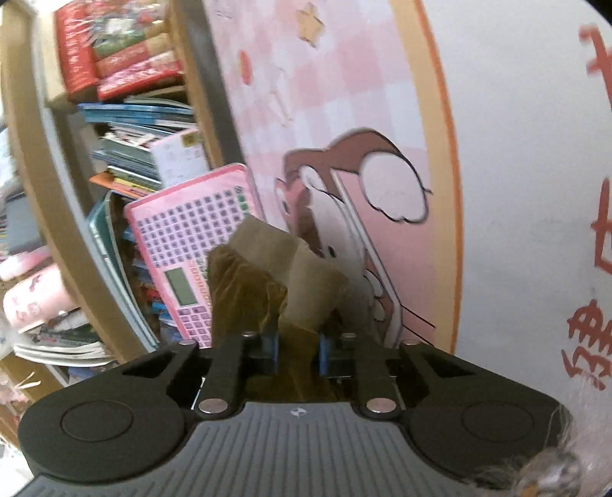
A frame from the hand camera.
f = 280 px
> how far away is pixel (120, 41) from the camera in this shot
Answer in millimeters. Roughly is fine.
Roughly 328 millimetres.
> Give me the direct distance from pixel (120, 41) to pixel (144, 332). Answer in millimeters. Roughly is fine.
It comes to 543 millimetres.
> Of pixel (266, 51) and pixel (144, 332), which has the smaller depth?
Pretty sure it's pixel (266, 51).
> In this picture, how far from the camera is pixel (95, 421) in millimeters? Roughly is fine.
That's 42 millimetres.
> What depth does the camera see pixel (246, 141) at in millimeters? Roughly is fine.
The camera is 316 millimetres from pixel (246, 141).
> Measure how far pixel (308, 306) and pixel (246, 141) are from each other. Answer in millimeters. Roughly is fine.
roughly 247 millimetres
> Depth estimate for pixel (278, 138), please. Answer in millimeters. Roughly is fine.
Around 216 millimetres.
> How far from the camera would you say pixel (308, 306) is in millimeters? Roughly is fine.
Somewhere near 140 millimetres.
